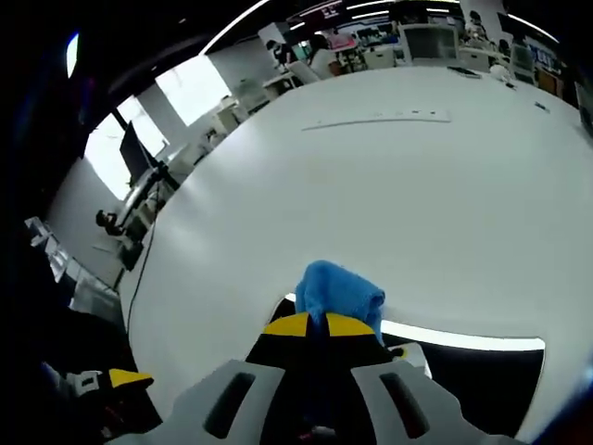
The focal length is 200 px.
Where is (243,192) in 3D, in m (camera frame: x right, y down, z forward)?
(-0.111, -0.059, 0.314)

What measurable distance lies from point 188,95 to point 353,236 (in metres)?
5.320

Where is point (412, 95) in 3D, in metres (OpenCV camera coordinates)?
(0.233, -0.295, 0.320)

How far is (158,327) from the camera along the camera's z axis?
0.670 feet

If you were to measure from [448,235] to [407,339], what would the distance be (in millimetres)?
91

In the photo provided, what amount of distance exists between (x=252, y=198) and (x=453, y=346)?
0.974ft

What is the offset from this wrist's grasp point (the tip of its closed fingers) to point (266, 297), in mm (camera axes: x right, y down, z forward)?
(-51, 10, 44)

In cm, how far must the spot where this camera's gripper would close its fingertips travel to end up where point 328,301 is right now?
1.8

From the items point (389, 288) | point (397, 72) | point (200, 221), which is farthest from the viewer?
point (397, 72)

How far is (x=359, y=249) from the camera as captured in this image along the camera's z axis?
16.4 cm

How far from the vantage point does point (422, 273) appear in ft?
0.420

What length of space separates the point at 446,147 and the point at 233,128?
459.8 centimetres

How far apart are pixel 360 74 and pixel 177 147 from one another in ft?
14.942

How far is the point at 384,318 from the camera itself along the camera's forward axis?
0.120 meters

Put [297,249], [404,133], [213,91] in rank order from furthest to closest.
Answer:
[213,91] > [404,133] > [297,249]

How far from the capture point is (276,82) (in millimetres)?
3113

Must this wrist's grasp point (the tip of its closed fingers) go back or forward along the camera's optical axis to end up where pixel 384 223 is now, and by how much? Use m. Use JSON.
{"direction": "forward", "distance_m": 0.041}

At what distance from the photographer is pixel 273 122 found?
523 millimetres

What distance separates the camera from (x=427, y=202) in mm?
161

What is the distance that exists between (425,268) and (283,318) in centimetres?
10.9

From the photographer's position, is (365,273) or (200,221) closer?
(365,273)

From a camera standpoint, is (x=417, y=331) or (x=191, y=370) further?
(x=191, y=370)

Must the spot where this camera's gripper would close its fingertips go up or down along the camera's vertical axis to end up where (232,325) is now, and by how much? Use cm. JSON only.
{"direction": "down", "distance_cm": 4.2}

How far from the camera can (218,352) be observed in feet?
0.494

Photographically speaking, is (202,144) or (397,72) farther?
(202,144)

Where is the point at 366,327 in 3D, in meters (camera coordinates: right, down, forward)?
(0.029, 0.050, 0.085)

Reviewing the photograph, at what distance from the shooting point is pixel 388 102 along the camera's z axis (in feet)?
1.088
